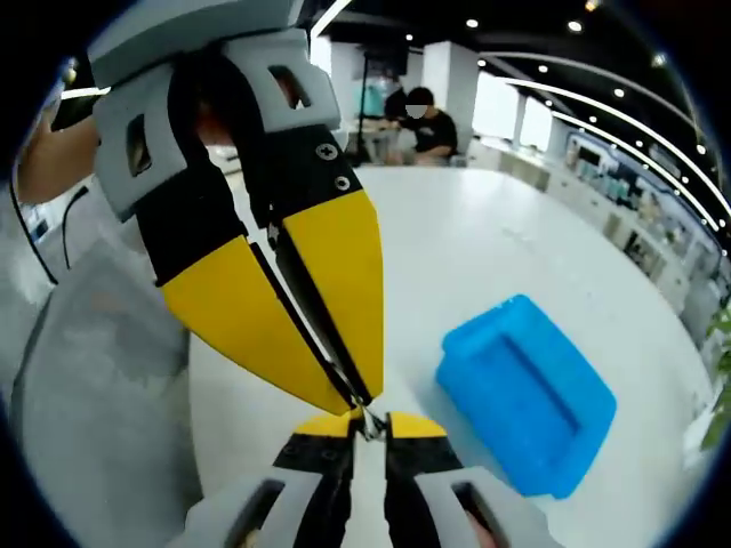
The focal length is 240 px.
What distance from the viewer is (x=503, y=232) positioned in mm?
443

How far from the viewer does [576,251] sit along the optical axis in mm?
431

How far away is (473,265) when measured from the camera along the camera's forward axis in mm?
345

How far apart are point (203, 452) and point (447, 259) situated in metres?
0.384

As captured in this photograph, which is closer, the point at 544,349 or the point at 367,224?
the point at 367,224

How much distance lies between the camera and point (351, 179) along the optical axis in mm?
63

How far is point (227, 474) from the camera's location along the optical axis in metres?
0.127

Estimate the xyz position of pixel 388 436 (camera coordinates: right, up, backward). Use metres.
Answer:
(0.008, -0.056, -0.081)

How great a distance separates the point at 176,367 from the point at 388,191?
548mm

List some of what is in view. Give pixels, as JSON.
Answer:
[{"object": "tweezers", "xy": [323, 331]}]

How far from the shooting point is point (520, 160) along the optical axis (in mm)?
2325

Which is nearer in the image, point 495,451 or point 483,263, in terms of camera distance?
point 495,451

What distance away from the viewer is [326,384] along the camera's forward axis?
6.2 cm

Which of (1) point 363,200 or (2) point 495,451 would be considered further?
(2) point 495,451

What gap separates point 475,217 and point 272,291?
52.6 centimetres

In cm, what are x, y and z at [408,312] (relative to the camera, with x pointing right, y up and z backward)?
(4.5, -2.4, -27.1)

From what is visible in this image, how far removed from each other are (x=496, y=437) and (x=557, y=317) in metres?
0.226

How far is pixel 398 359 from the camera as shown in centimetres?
22.5
